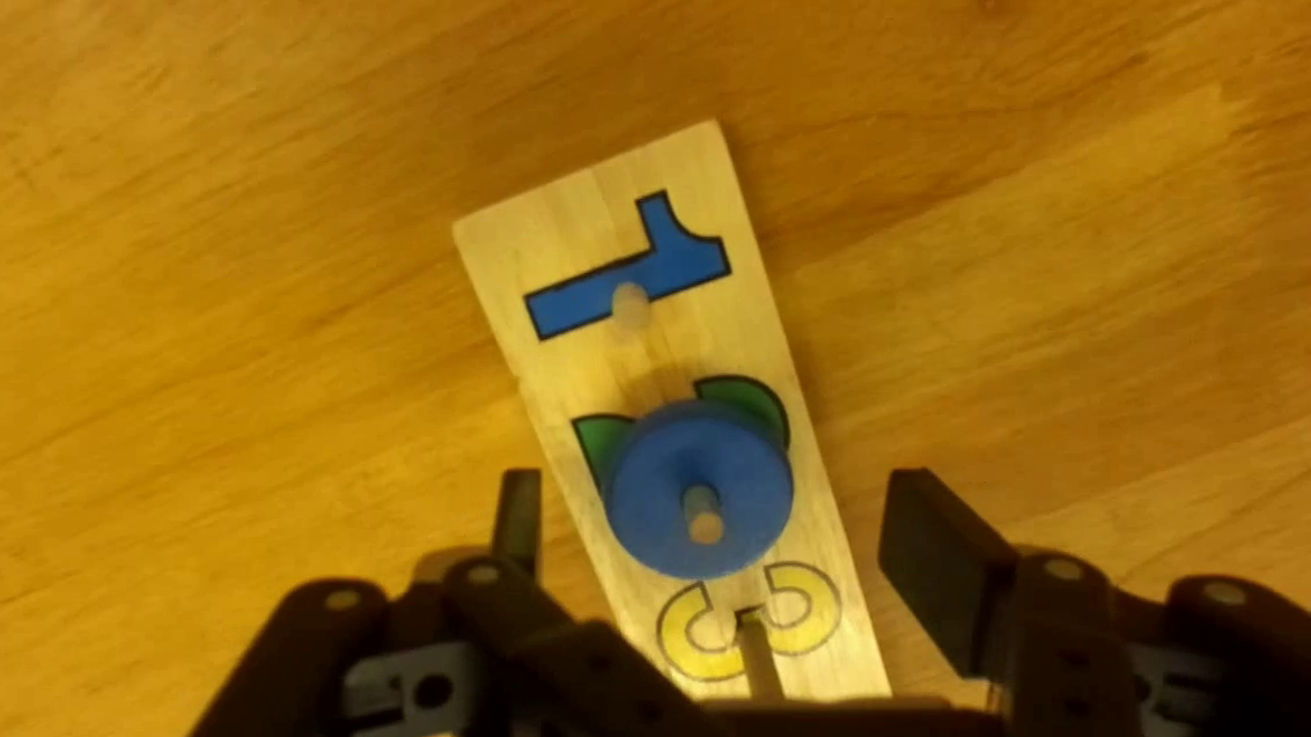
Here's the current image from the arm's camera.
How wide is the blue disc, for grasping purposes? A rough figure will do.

approx. 4cm

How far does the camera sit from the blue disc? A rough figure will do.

approx. 17cm

